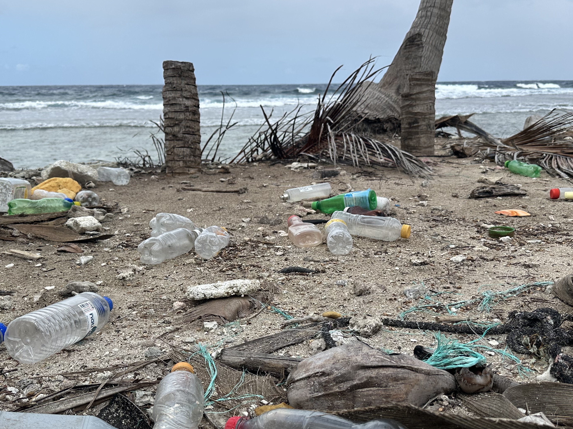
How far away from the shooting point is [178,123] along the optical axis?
5.16m

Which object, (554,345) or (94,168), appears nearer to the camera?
(554,345)

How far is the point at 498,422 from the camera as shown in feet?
3.86

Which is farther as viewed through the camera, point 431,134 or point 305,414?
point 431,134

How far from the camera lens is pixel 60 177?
4.77m

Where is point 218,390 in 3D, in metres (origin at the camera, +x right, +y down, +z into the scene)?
(-0.22, 0.56, 1.66)

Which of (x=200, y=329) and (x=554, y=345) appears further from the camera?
(x=200, y=329)

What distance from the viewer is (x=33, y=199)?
367 cm

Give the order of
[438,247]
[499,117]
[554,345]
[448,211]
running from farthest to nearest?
[499,117] > [448,211] > [438,247] > [554,345]

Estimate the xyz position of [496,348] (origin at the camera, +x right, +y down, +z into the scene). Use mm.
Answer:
(724, 463, 1835)

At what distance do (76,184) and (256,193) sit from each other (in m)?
1.51

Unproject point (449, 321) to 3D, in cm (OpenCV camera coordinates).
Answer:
(63, 42, 207)

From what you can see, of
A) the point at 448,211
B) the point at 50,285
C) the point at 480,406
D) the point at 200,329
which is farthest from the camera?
the point at 448,211

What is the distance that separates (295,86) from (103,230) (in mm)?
32800

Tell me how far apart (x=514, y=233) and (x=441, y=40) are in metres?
4.94

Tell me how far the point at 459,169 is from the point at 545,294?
3343 mm

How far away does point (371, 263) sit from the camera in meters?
2.84

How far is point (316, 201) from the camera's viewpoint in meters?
3.99

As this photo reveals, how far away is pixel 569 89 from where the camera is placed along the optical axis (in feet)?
114

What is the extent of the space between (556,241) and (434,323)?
59.2 inches

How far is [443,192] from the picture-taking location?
4532mm

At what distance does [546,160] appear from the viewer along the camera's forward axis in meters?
5.27

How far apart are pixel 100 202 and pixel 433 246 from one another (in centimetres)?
256
